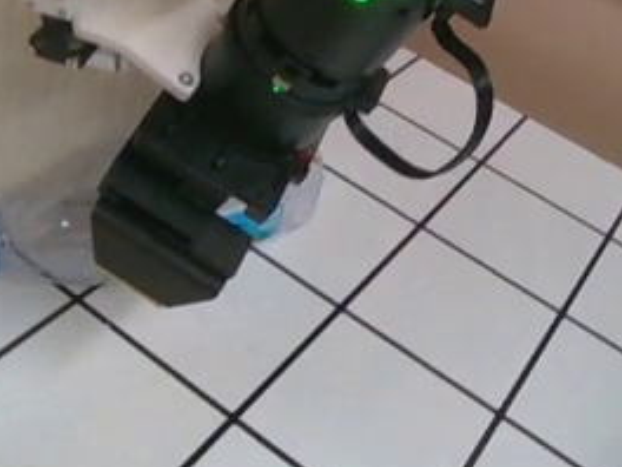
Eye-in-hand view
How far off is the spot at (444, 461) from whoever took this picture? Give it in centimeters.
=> 46.3 centimeters, roughly.
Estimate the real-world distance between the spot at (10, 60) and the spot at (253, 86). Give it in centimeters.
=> They're about 18.2 centimeters apart.
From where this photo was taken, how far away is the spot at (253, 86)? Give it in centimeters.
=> It's 32.5 centimeters away.
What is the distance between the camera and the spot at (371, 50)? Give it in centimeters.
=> Maybe 30.2 centimeters.
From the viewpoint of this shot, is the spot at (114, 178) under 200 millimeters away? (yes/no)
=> no
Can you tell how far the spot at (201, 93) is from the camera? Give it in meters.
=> 0.344 meters from the camera.
